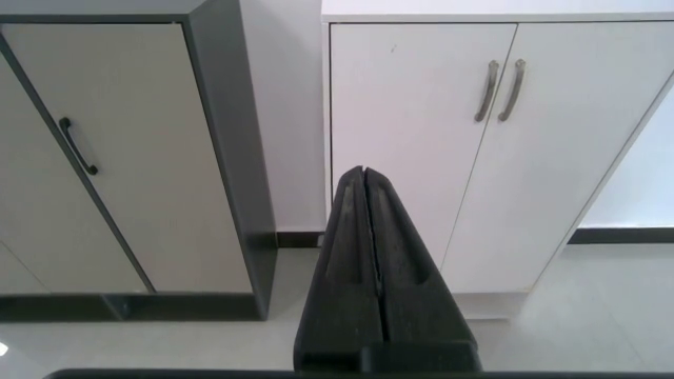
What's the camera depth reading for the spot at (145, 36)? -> Maybe 44.7 cm.
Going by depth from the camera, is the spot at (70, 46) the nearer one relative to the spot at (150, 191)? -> Yes
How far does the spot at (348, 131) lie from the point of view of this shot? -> Its depth is about 54.0 cm.
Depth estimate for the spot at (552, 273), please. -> Approximately 104.3 cm.
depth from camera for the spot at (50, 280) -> Somewhere near 81.4 cm.
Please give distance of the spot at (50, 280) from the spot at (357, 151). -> About 79.1 cm.
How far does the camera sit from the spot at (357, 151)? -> Somewhere near 56.5 cm.
